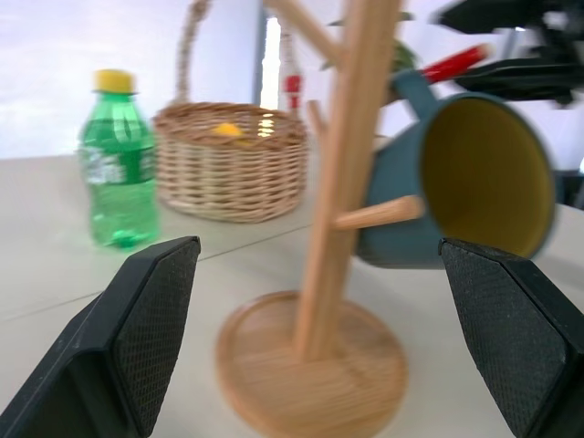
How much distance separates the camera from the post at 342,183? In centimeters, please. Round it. approximately 18 centimeters
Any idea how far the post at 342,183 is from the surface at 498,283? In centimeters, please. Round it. approximately 11 centimeters
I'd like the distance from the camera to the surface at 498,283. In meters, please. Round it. approximately 0.07 meters
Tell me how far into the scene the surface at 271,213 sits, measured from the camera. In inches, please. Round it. approximately 17 inches
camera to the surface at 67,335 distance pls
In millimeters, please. approximately 60 millimeters
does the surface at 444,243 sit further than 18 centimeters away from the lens no
